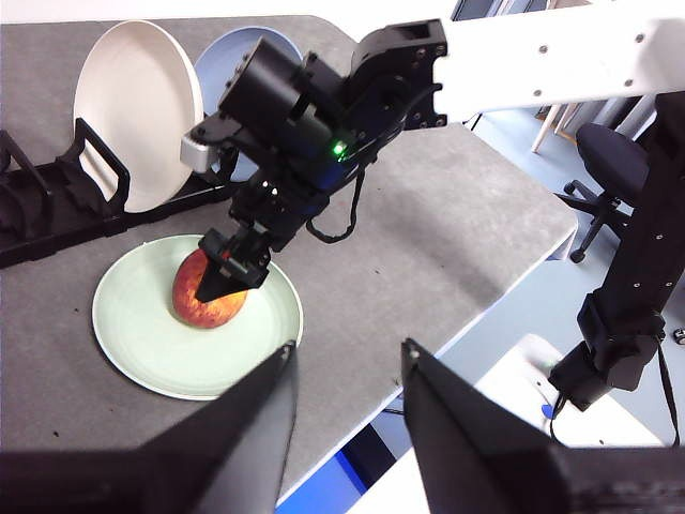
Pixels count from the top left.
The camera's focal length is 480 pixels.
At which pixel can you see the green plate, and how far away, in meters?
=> <140, 333>, 0.465 metres
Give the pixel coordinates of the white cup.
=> I don't see any white cup in this image.
